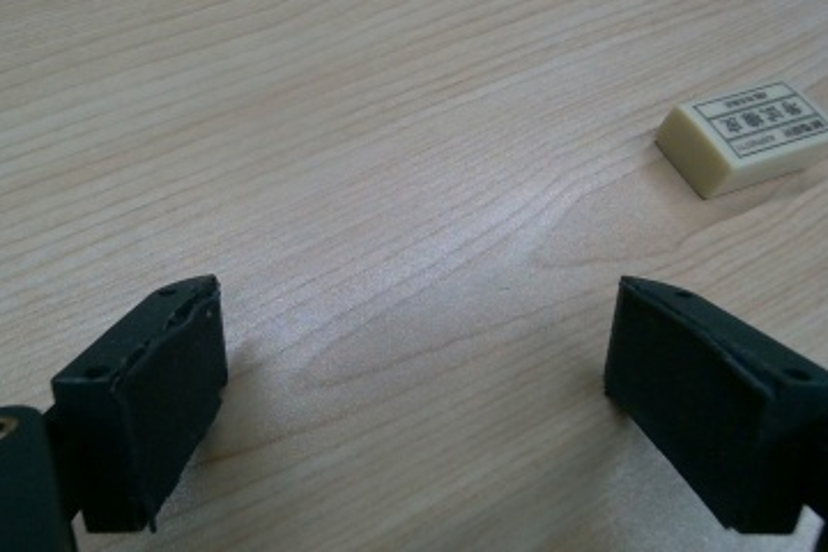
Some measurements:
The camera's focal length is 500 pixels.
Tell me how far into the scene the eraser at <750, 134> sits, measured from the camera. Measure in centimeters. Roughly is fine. 12
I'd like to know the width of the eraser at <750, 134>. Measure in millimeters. 23
